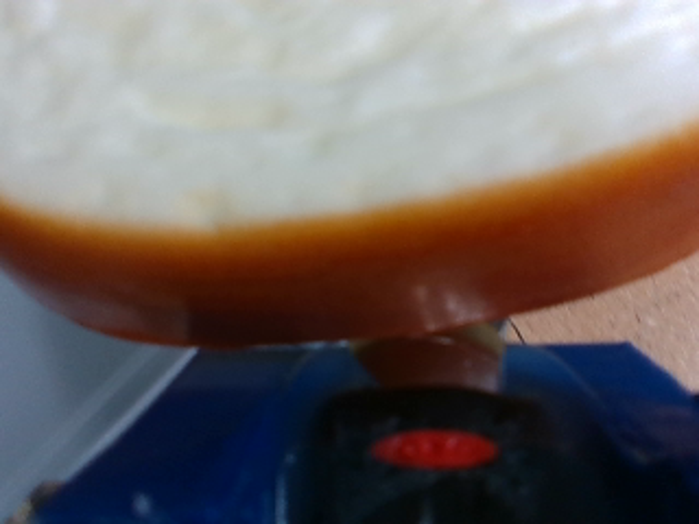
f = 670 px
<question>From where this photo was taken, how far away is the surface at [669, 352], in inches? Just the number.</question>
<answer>16.6</answer>
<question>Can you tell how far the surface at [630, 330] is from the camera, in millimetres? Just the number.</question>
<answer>427</answer>
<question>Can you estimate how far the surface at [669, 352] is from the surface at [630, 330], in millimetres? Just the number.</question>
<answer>26</answer>
